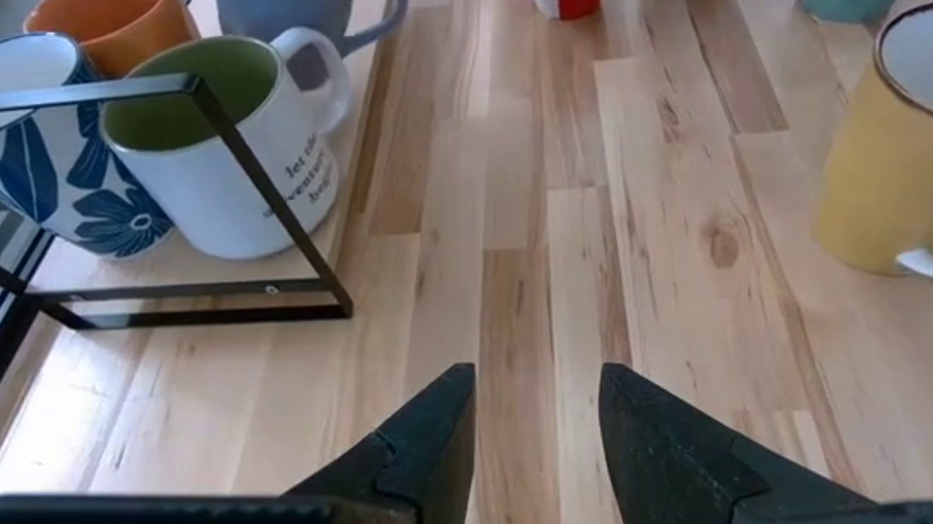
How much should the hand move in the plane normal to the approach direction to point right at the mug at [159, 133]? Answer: Go 17.5 cm left and 3.7 cm up.
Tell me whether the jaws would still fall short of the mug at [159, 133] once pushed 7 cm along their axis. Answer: yes
